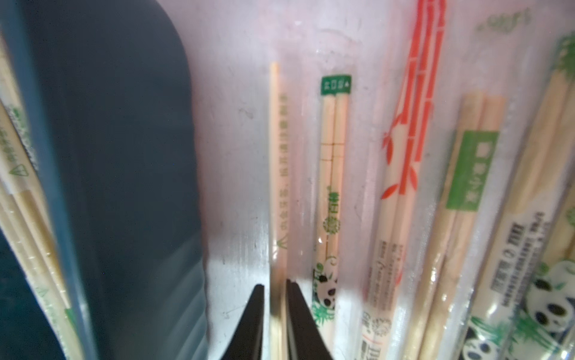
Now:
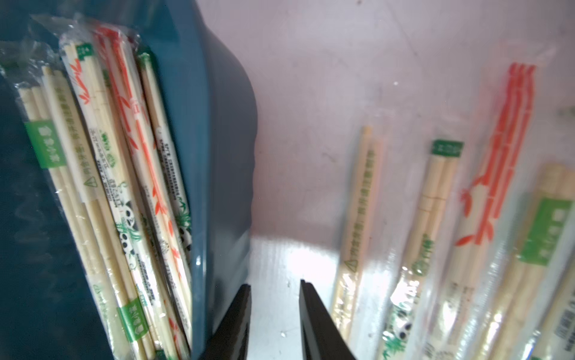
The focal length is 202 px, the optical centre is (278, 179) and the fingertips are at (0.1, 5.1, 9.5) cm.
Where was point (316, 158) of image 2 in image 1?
[233, 117]
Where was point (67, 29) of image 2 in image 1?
out of view
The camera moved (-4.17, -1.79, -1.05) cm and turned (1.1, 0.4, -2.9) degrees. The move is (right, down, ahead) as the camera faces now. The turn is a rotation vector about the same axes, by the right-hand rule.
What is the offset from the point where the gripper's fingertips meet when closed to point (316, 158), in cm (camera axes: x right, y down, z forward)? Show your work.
In image 1: (233, 117)
Lens distortion: small
Corrected for the turn = (233, 117) rotated by (-1.1, -0.4, 2.9) degrees = (235, 119)
Parallax in x = 235 - 316 = -81 px
Pixels from centre = 235 - 278 = -43 px
Depth = (focal length × move right - pixels from centre × move ahead) / parallax = (202 × (-4.17) - (-43) × (-1.05)) / (-81) = (-842.34 - 45.15) / (-81) = -887.49 / (-81) = 11.0 cm
Right of the camera = (x - centre x) × depth / focal length = (316 - 278) × 11.0 / 202 = 2.1 cm
Down from the camera = (y - centre y) × depth / focal length = (158 - 179) × 11.0 / 202 = -1.1 cm
From the fingertips = (right, down, depth) - fingertips = (2.1, -1.1, 11.0) - (0.1, 5.1, 9.5) = (2.0, -6.2, 1.5) cm
Would closing now pinch that exact spot? no
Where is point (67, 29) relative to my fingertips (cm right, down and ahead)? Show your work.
In image 1: out of view, so can't triangulate
Estimated depth ≈ 10.2 cm
Right of the camera ≈ -10.7 cm
Down from the camera ≈ -7.1 cm
From the fingertips = (right, down, depth) - fingertips = (-10.7, -7.1, 10.2) - (0.1, 5.1, 9.5) = (-10.8, -12.2, 0.7) cm
Would closing now pinch that exact spot? no
